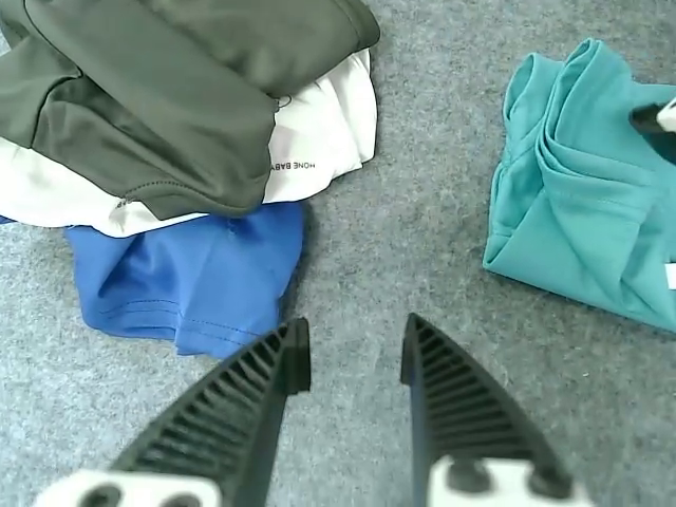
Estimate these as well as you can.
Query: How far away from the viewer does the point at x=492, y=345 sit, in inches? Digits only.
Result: 10.9
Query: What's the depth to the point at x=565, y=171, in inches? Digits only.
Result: 10.0
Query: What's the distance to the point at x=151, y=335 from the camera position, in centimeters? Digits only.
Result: 29.2
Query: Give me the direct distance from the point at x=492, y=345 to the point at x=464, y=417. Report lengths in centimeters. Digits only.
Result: 19.7
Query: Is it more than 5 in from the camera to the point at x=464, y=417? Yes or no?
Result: No.
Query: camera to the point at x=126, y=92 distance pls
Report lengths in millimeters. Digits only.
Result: 235
